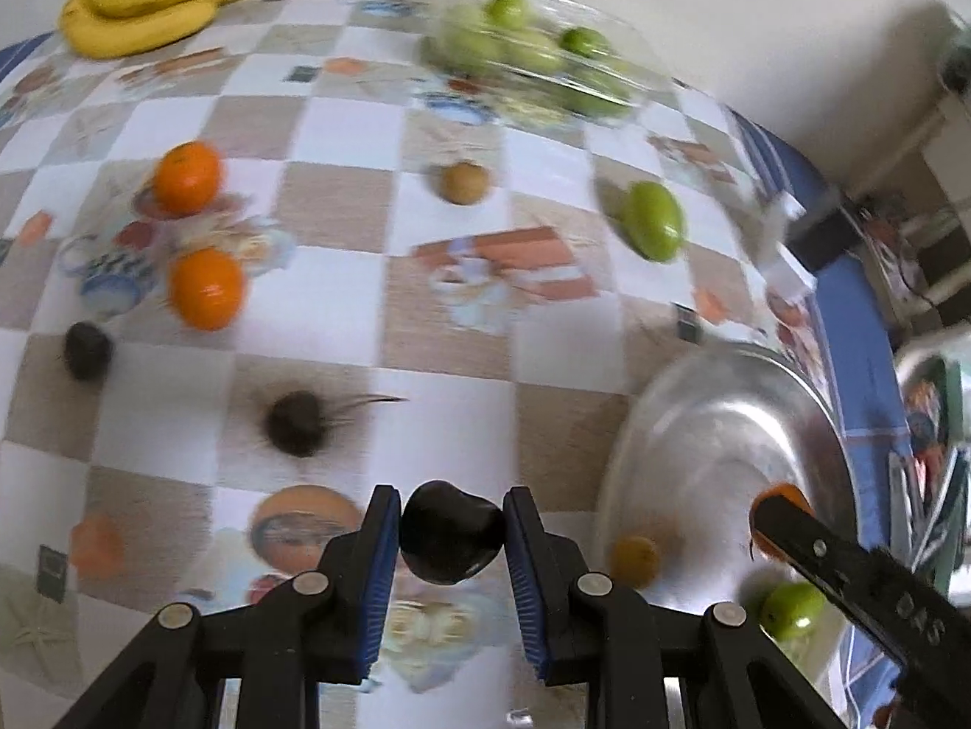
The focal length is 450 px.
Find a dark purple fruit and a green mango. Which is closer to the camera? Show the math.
Dark purple fruit: at (451, 542), depth ~ 11.1 cm
Green mango: at (654, 222), depth ~ 24.3 cm
Depths: 11.1 < 24.3
Answer: dark purple fruit
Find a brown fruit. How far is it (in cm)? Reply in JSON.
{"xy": [465, 183], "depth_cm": 22.9}
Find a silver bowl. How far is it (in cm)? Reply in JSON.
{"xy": [719, 421], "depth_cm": 23.6}
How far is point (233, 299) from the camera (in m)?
0.179
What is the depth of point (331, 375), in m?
0.201
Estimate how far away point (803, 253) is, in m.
0.266
